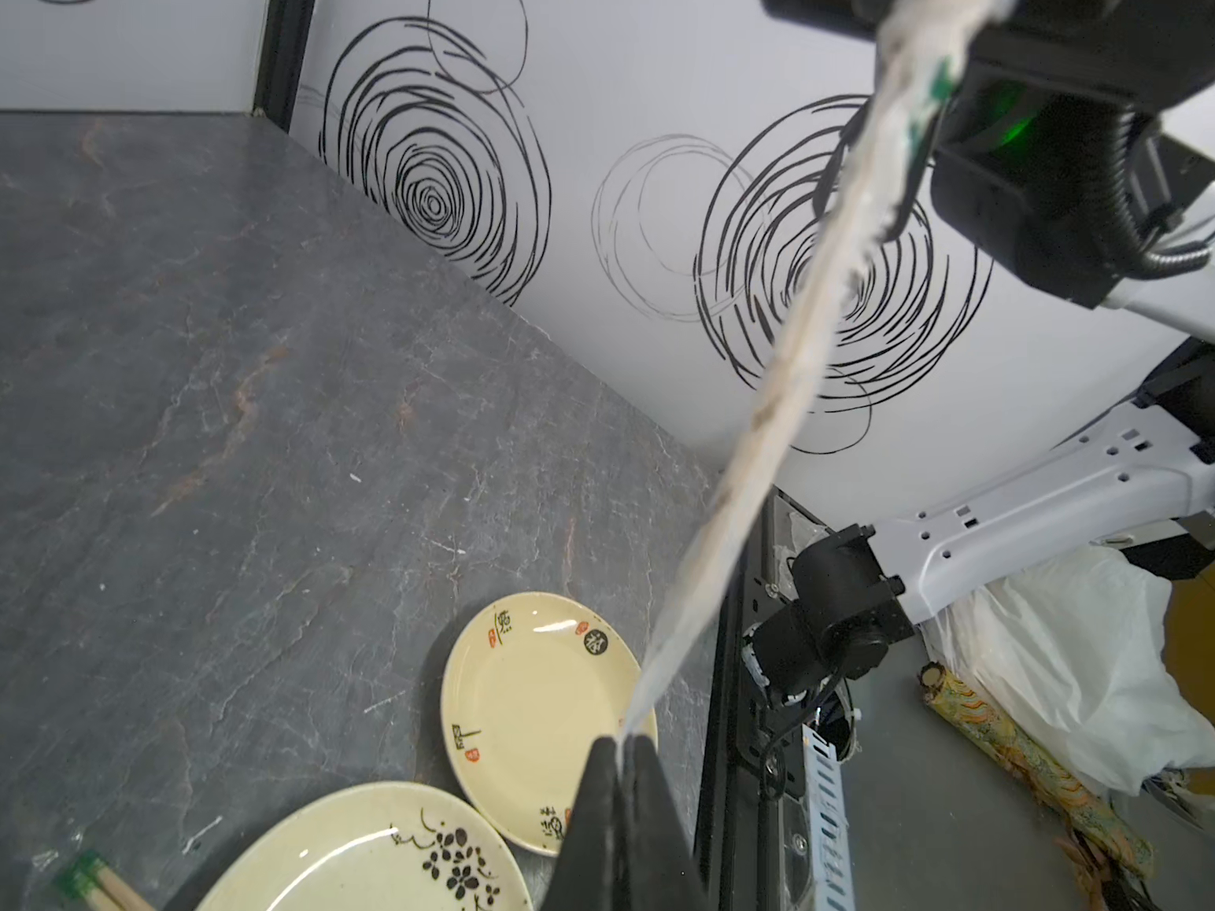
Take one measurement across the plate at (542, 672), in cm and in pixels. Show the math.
True size ≈ 14.0 cm
Edge pixels: (477, 808), (578, 603)
Size in the image = sqrt((578 - 477)^2 + (808 - 603)^2) = 229 px
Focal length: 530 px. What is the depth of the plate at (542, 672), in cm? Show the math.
Distance = focal length * true size / size in the image = 530 * 14.0 / 229 = 32.4 cm
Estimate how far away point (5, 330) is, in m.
0.31
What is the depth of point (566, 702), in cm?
35.4
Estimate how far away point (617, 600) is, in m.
0.44
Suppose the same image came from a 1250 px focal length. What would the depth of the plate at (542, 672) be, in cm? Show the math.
Distance = focal length * true size / size in the image = 1250 * 14.0 / 229 = 76.4 cm
